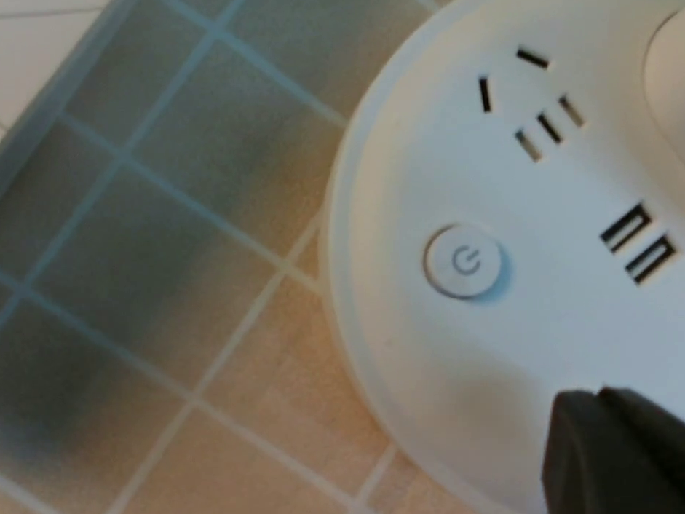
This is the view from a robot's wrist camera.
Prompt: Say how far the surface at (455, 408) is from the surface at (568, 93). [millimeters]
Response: approx 72 mm

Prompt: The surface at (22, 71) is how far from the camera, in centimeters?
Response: The surface at (22, 71) sits about 12.1 cm away.

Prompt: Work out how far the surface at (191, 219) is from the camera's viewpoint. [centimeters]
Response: That's 16.1 cm.

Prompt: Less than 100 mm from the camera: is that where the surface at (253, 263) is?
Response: no

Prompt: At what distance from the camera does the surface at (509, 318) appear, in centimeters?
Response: That's 13.7 cm.

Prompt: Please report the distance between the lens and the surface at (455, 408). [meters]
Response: 0.135 m.

